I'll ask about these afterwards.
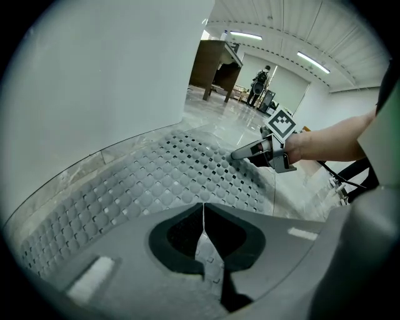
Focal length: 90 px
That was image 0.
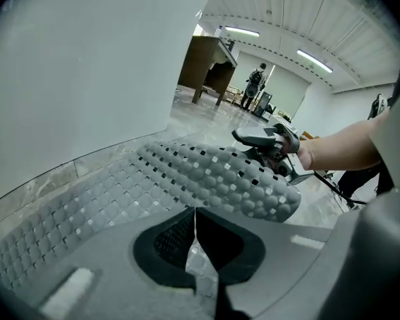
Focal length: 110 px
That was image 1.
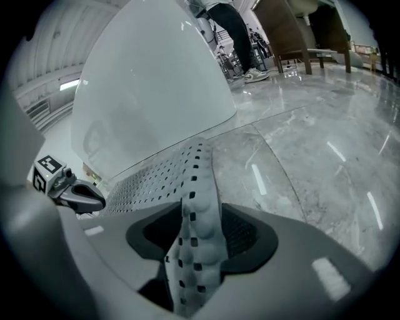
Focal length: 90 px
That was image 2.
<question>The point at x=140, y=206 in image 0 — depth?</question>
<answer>Roughly 145 mm.</answer>
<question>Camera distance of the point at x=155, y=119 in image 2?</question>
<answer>Looks like 328 mm.</answer>
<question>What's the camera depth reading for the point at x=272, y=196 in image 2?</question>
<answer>99 mm or so.</answer>
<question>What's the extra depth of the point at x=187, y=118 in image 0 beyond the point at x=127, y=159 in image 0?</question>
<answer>Just about 279 mm.</answer>
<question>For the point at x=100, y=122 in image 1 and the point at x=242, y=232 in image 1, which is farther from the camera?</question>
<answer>That would be the point at x=100, y=122 in image 1.</answer>
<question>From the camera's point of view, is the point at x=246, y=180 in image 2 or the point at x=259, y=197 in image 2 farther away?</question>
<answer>That's the point at x=246, y=180 in image 2.</answer>
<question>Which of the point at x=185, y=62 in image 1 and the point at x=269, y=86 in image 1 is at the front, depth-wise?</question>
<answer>Pretty sure it's the point at x=185, y=62 in image 1.</answer>
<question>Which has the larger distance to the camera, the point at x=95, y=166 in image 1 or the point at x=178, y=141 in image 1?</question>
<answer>It would be the point at x=178, y=141 in image 1.</answer>
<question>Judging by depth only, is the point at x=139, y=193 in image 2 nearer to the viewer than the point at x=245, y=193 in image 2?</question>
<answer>no</answer>
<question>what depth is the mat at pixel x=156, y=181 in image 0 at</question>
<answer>It's about 190 mm away.</answer>
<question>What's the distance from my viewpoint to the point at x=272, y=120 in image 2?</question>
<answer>200 mm.</answer>
